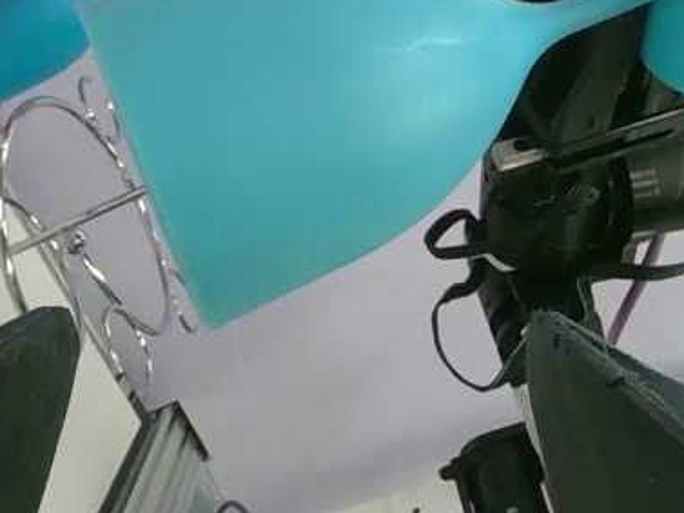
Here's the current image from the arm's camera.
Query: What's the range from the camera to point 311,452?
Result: 100.1cm
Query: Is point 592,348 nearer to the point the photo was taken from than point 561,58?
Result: yep
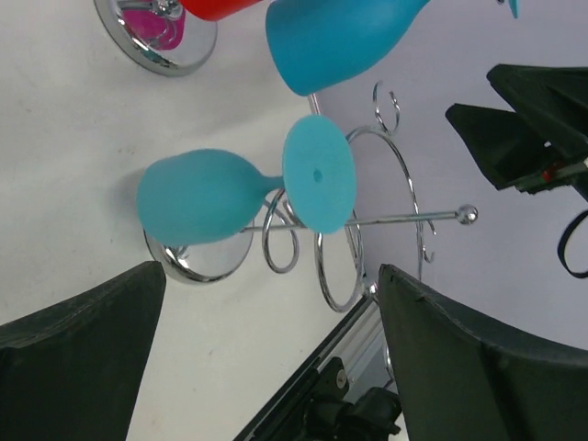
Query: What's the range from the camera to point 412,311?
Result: 10.6cm
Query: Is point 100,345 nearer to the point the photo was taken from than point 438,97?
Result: yep
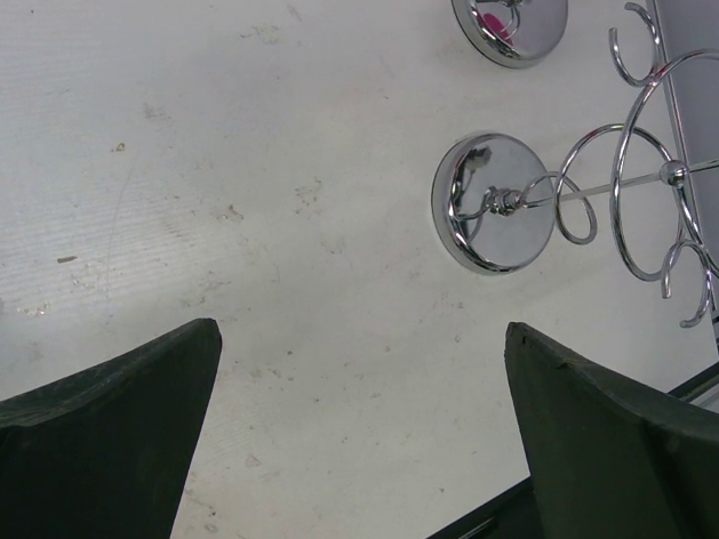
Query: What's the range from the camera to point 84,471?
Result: 8.4cm
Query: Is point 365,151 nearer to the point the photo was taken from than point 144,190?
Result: nope
